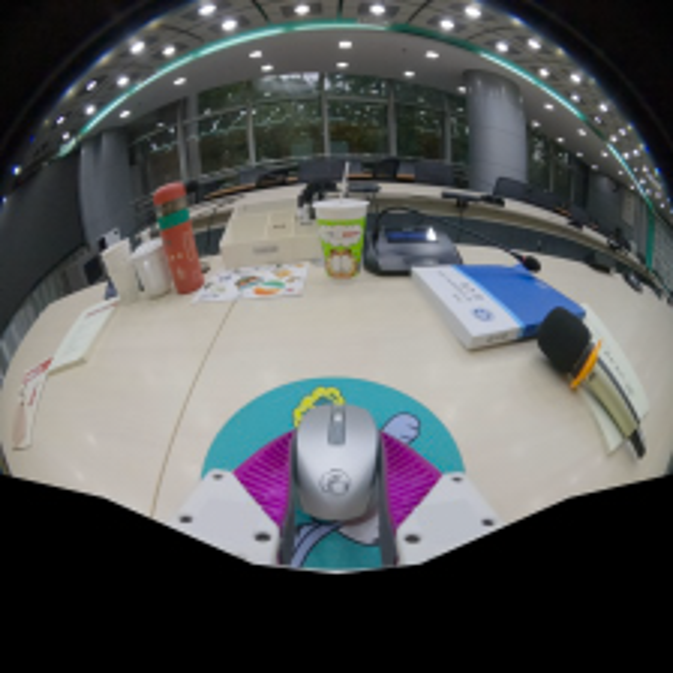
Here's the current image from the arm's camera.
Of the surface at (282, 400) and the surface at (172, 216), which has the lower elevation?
the surface at (282, 400)
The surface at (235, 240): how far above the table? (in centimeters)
5.3 cm
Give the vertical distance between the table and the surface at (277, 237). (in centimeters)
5.2 cm
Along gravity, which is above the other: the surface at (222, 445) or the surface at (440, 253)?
the surface at (440, 253)
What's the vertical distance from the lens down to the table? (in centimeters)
20.6 cm
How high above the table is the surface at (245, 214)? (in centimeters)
9.8 cm
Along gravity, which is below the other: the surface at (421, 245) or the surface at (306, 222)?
the surface at (421, 245)
